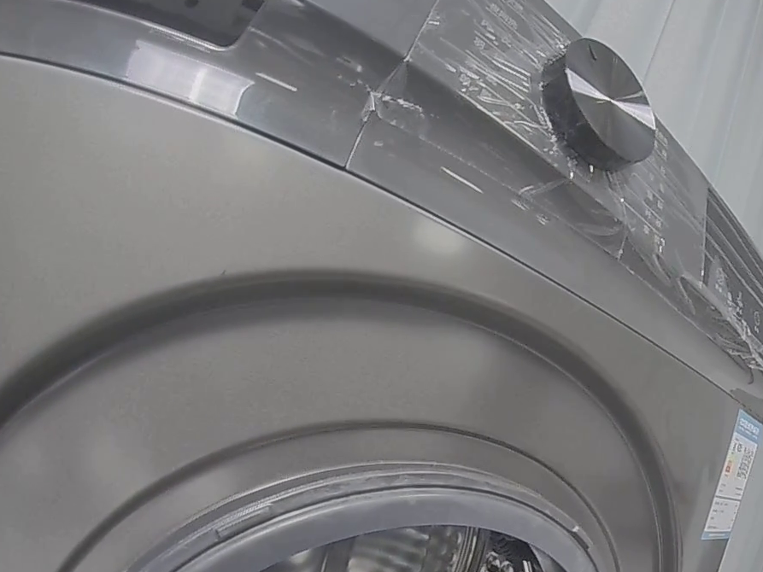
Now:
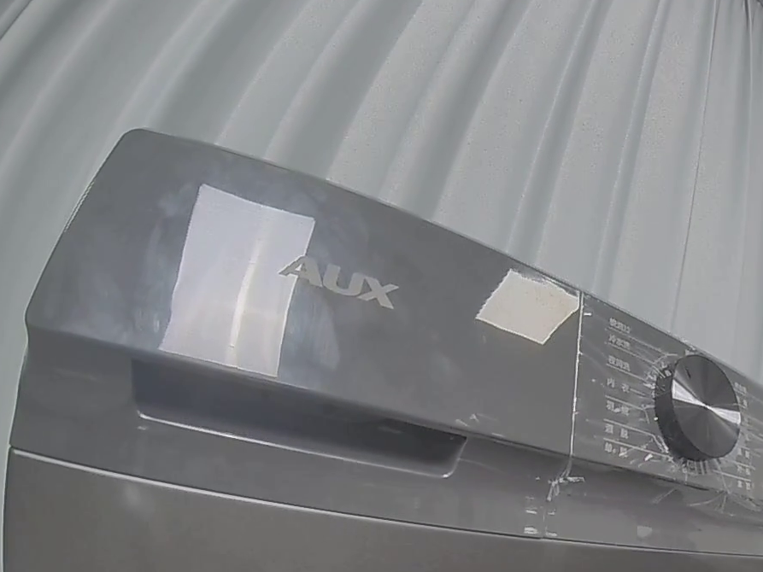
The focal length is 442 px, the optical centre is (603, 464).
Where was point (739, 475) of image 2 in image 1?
[646, 220]
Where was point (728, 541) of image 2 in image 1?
[625, 308]
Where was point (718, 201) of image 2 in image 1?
[671, 88]
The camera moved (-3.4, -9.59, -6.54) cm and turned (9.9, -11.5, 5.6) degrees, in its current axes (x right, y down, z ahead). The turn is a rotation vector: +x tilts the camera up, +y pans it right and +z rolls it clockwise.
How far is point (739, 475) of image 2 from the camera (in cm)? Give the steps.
Match in image 1: (646, 220)
Lens distortion: too large to triangulate
Estimated depth ≈ 28.1 cm
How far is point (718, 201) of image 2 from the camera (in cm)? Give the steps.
Match in image 1: (671, 88)
Lens distortion: too large to triangulate
Estimated depth ≈ 113.5 cm
